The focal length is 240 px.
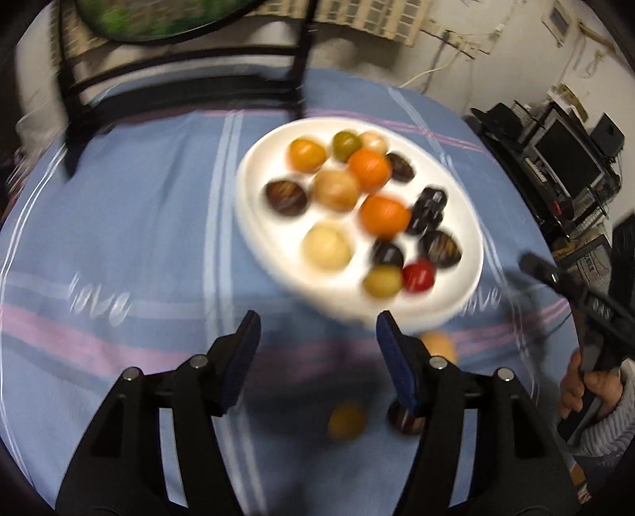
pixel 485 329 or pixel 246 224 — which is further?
pixel 485 329

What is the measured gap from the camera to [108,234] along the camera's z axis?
16.6cm

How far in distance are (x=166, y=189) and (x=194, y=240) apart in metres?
0.07

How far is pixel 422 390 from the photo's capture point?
6.1 cm

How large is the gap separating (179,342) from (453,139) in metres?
0.49

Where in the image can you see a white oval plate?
[277,246]

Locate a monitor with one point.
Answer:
[567, 158]

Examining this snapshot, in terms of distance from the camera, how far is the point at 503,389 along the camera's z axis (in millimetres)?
51

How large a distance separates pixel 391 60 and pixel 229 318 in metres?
1.08

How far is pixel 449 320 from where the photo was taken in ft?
0.66

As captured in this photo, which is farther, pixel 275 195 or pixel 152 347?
pixel 275 195

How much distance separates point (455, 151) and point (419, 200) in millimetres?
207

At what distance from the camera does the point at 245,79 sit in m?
0.25

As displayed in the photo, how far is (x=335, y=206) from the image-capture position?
211 millimetres

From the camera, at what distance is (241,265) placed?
0.19 m

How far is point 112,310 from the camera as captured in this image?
0.14 m

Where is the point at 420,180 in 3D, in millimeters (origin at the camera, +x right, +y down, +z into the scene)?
(131, -90, 279)

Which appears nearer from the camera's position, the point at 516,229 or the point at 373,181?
the point at 373,181

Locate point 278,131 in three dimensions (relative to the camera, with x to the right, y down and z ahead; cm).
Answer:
(-4.1, -12.8, 23.5)
